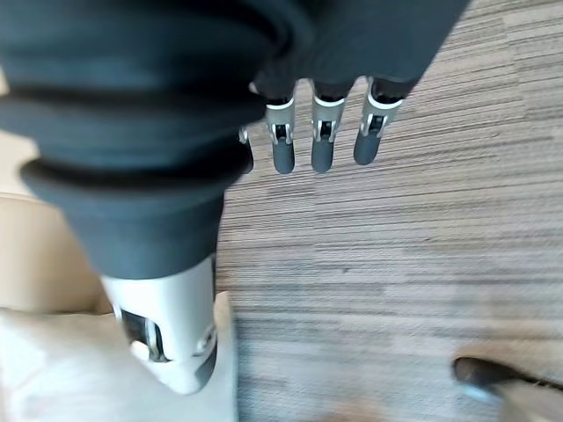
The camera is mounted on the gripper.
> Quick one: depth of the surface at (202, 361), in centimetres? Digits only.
11.5
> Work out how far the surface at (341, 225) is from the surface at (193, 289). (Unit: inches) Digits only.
22.5
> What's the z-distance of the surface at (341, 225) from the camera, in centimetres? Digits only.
62.5
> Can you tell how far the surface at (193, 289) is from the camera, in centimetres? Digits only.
8.4
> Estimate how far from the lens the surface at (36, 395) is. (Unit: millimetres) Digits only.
326
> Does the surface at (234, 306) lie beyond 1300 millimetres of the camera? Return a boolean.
false
